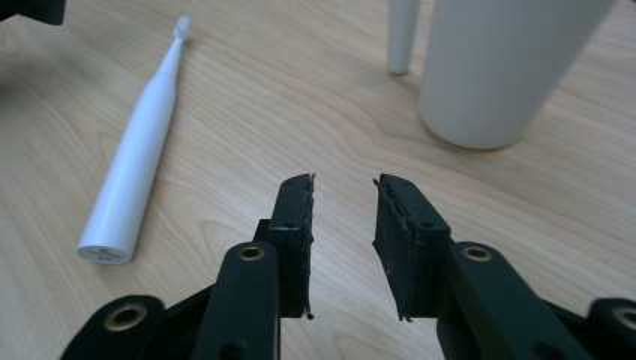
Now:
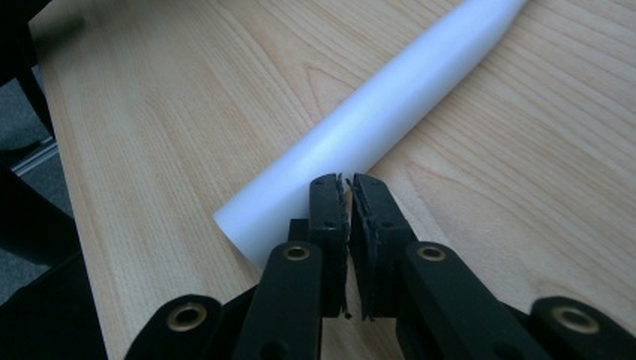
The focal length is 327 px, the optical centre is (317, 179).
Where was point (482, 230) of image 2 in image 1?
[180, 204]
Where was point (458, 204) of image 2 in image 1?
[171, 194]
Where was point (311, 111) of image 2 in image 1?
[97, 159]
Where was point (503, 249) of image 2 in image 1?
[189, 211]
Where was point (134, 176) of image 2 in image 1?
out of view
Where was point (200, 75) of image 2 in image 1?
[22, 148]
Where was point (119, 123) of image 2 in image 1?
out of view
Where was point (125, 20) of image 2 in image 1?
out of view
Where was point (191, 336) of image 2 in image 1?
on the gripper
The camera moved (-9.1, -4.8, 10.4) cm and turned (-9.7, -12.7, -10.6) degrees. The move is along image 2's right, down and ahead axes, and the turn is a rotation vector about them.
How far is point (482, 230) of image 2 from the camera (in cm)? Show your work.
Match in image 1: (180, 204)
Lens distortion: small
Corrected for the turn = (180, 204) rotated by (9.7, 12.7, 10.6) degrees = (261, 131)
Parallax in x = 261 - 482 = -221 px
Pixels from centre = 261 - 317 = -56 px
Depth = (focal length * move right - pixels from centre * move ahead) / parallax = (327 * (-9.1) - (-56) * 10.4) / (-221) = (-2975.7 - (-582.4)) / (-221) = -2393.3 / (-221) = 10.8 cm
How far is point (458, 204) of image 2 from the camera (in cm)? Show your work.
Match in image 1: (171, 194)
Lens distortion: small
Corrected for the turn = (171, 194) rotated by (9.7, 12.7, 10.6) degrees = (255, 120)
Parallax in x = 255 - 458 = -203 px
Pixels from centre = 255 - 317 = -62 px
Depth = (focal length * move right - pixels from centre * move ahead) / parallax = (327 * (-9.1) - (-62) * 10.4) / (-203) = (-2975.7 - (-644.8)) / (-203) = -2330.9 / (-203) = 11.5 cm
